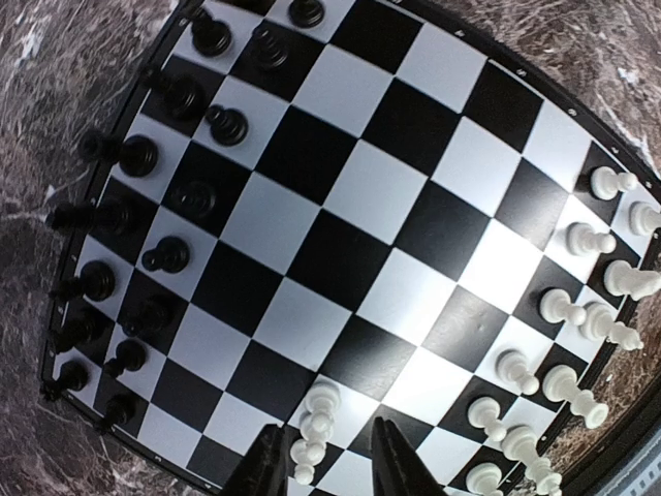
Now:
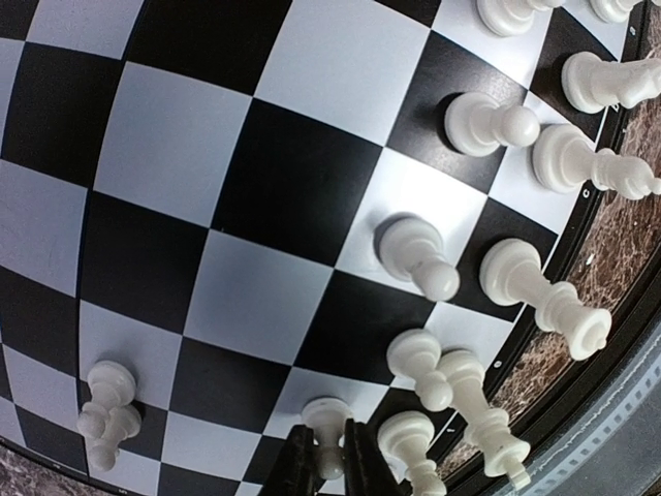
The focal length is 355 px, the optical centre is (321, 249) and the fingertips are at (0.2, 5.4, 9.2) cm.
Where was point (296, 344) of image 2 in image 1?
[442, 414]
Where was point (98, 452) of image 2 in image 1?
[306, 470]
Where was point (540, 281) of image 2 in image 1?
[575, 389]
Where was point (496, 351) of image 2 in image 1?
[544, 429]
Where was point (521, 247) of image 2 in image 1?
[567, 370]
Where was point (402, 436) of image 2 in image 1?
[483, 477]
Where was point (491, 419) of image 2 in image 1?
[541, 461]
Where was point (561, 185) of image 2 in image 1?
[593, 337]
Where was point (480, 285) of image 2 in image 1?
[542, 389]
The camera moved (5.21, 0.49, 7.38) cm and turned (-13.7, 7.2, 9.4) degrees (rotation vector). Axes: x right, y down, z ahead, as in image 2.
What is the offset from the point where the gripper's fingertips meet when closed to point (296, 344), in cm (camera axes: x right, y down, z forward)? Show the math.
In image 1: (442, 414)
Lens distortion: too large to triangulate
Depth ≈ 9.4 cm
Right of the camera = (x - centre x) × depth / focal length = (296 - 321) × 9.4 / 355 = -0.7 cm
Down from the camera = (y - centre y) × depth / focal length = (344 - 249) × 9.4 / 355 = 2.5 cm
From the fingertips = (right, down, depth) - fingertips = (-0.7, 2.5, 9.4) - (0.2, 5.4, 9.2) = (-0.9, -2.9, 0.2) cm
Is that point where the fingertips would close? no
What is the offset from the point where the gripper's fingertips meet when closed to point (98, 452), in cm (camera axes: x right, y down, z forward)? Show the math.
In image 1: (306, 470)
Lens distortion: too large to triangulate
Depth ≈ 7.7 cm
Right of the camera ≈ -6.4 cm
Down from the camera ≈ 5.8 cm
From the fingertips = (right, down, depth) - fingertips = (-6.4, 5.8, 7.7) - (0.2, 5.4, 9.2) = (-6.6, 0.4, -1.5) cm
Is that point where the fingertips would close? no
